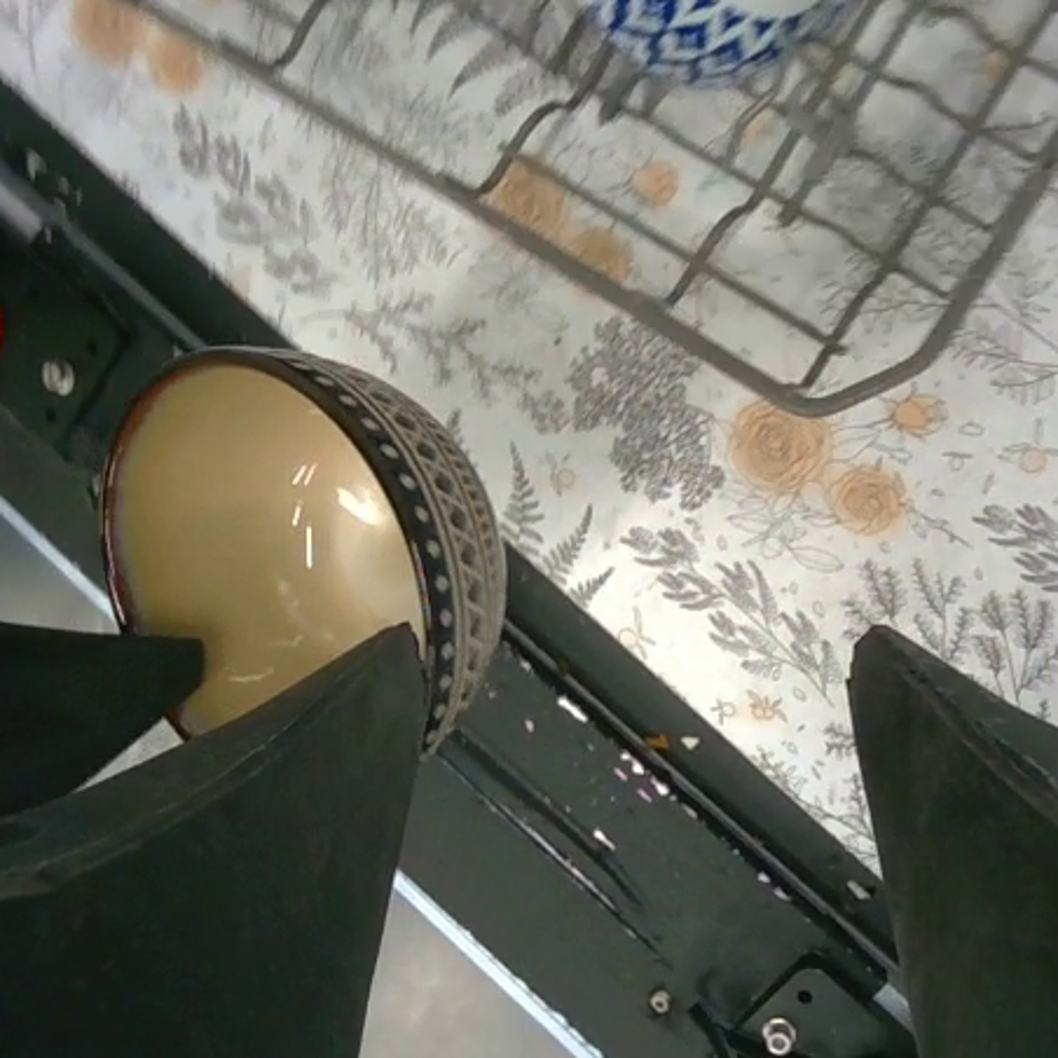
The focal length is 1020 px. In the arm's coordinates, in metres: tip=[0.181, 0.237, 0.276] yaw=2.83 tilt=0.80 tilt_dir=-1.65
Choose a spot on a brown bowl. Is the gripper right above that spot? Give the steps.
Brown bowl: at (296, 506)
Going straight down, the gripper lands at: (796, 493)
Offset right in the image ≈ -0.106 m
Offset up in the image ≈ 0.011 m
Image right, in the arm's axes = (cos(yaw), sin(yaw)) = (cos(2.83), sin(2.83)) = (-0.952, 0.307)
Image up, in the arm's axes = (-sin(yaw), cos(yaw)) = (-0.307, -0.952)
Move = offset right * image right + offset up * image up = -0.106 * (-0.952, 0.307) + 0.011 * (-0.307, -0.952) = (0.098, -0.043) m
Goal = tip + move = (0.181, 0.237) + (0.098, -0.043) = (0.279, 0.194) m
Distance to move = sqrt(0.098^2 + (-0.043)^2) = 0.107 m
Lined up (within 0.02 m)? 0.107 >= 0.02, so no
